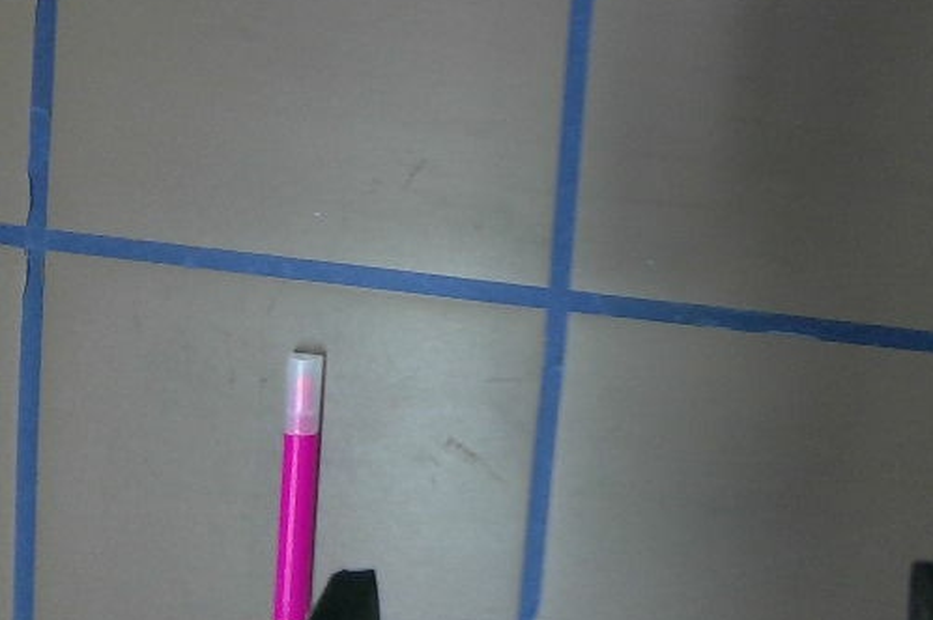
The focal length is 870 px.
1. how much left or right till im lined up with the pen
[A] 14.1 centimetres right [B] 14.1 centimetres left
[B] 14.1 centimetres left
2. Camera distance of the pen?
[A] 70.9 centimetres [B] 40.1 centimetres
[B] 40.1 centimetres
